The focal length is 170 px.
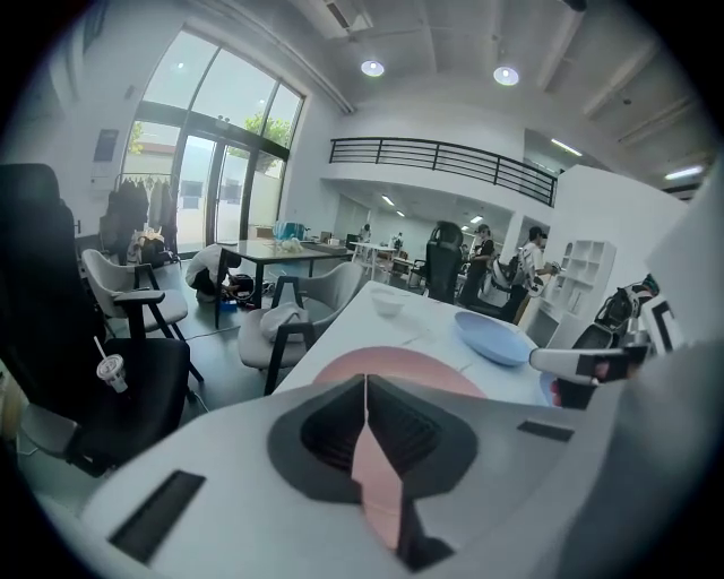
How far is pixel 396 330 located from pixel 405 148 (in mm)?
5073

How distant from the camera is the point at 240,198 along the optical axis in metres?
2.97

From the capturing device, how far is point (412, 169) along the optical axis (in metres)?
3.57

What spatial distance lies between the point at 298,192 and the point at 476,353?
5.07 meters

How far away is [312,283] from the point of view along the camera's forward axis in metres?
0.93

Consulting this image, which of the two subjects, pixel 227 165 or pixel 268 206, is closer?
pixel 227 165

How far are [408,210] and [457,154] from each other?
9.693 feet

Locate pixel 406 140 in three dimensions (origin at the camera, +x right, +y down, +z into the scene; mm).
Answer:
(1138, -3906, 3462)

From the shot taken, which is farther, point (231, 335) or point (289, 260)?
point (231, 335)

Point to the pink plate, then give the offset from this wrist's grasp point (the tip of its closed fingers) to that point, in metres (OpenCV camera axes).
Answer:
[442, 372], offset (0.122, 0.077, 0.135)

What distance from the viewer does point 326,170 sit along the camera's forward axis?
14.580 feet

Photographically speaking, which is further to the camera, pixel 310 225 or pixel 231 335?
pixel 310 225

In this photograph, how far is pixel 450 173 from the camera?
127.49 inches

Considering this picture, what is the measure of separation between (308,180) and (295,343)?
16.420ft

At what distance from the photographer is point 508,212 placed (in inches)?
120.47

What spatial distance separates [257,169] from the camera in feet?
9.83

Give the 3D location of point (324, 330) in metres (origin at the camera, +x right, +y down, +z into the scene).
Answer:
(-0.134, 0.136, 0.581)

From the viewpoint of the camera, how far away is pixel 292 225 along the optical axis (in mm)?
3178
